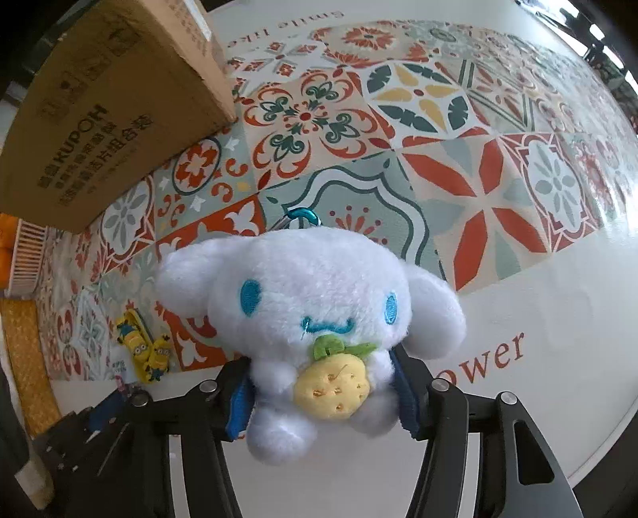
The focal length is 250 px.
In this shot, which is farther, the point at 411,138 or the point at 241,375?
the point at 411,138

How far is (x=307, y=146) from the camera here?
0.146m

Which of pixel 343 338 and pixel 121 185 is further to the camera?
pixel 121 185

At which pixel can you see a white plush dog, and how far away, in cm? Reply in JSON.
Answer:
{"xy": [314, 295], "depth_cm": 7.9}

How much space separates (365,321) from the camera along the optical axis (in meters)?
0.080

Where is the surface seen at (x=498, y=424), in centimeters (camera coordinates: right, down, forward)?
(5.6, 4.8, 5.2)

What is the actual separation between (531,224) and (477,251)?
0.055 m

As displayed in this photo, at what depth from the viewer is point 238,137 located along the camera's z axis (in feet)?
0.508

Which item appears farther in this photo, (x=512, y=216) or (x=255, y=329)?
(x=512, y=216)

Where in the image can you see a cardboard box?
[99, 119]

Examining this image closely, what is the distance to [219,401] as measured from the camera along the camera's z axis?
7.1 cm

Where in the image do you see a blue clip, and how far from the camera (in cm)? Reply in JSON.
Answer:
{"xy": [301, 214], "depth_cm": 13.9}

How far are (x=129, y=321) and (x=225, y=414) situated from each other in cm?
13.6

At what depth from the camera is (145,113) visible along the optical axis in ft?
0.340

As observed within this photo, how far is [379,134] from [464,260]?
0.097 m

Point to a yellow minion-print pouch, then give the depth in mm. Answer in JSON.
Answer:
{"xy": [144, 351], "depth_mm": 133}

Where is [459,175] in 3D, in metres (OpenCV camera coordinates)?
(0.088, -0.064, 0.131)

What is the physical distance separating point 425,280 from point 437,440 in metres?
0.064

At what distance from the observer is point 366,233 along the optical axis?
0.447 ft

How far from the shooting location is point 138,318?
14.7cm

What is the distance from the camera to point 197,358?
5.68 inches
